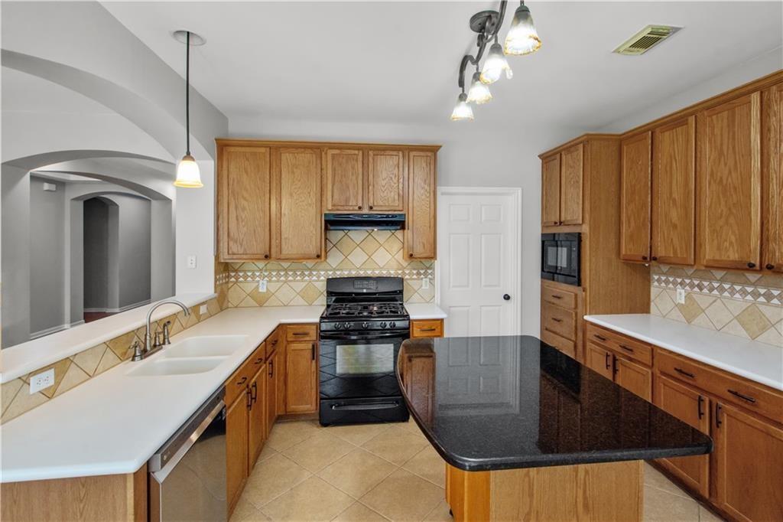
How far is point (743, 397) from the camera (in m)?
1.864
